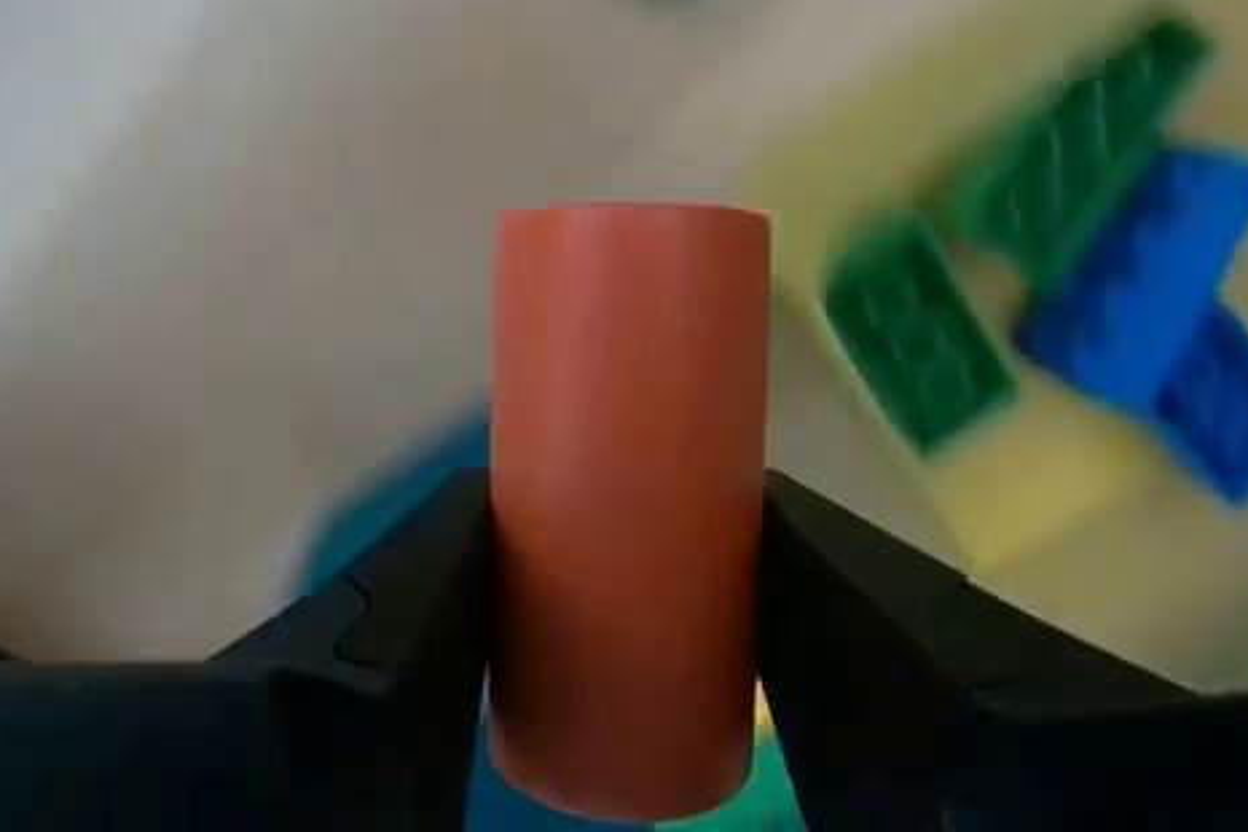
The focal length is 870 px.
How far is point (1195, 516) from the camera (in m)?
0.264
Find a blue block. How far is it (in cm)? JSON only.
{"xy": [1104, 334], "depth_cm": 21.3}
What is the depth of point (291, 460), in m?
0.243
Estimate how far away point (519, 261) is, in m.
0.085
